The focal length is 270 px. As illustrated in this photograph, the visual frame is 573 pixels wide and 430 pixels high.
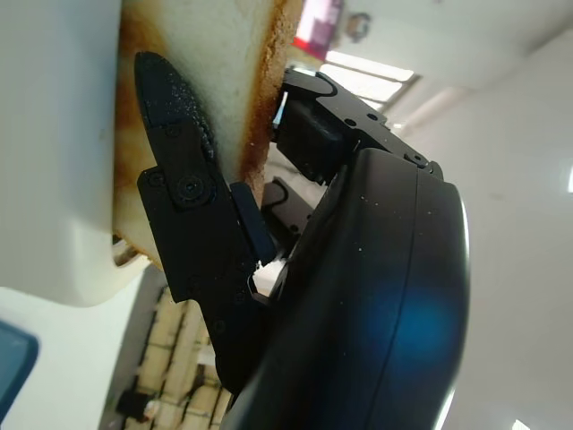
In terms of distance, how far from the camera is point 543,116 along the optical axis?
1425 millimetres

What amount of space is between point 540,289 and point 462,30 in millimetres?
1460

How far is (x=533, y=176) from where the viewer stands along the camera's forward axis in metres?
1.414

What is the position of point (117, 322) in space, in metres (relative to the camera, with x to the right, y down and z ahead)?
(-0.297, 0.209, 0.500)

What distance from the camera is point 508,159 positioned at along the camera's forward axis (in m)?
1.565

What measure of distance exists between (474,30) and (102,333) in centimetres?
215.7

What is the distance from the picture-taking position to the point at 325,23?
1.107 metres

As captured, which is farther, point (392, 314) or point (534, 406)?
point (534, 406)

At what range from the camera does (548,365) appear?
3.815 ft

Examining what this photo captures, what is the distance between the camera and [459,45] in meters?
1.620

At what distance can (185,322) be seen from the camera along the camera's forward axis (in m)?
2.665

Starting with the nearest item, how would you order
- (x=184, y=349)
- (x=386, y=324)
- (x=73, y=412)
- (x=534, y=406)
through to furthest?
(x=386, y=324), (x=73, y=412), (x=534, y=406), (x=184, y=349)

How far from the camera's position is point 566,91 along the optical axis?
4.357 ft

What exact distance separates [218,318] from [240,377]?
1.5cm

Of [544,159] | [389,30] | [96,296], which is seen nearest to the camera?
[96,296]

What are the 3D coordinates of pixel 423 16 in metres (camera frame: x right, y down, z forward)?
(0.828, -1.095, 1.501)

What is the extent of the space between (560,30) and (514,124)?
52.1 cm

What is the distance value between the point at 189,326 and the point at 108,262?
290.5 centimetres

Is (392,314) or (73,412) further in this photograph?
(73,412)

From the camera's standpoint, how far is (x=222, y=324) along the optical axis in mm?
68

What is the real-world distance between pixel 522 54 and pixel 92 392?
245.1 centimetres

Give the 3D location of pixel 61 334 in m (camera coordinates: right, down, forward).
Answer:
(-0.276, 0.160, 0.340)

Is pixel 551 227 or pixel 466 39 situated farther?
pixel 466 39
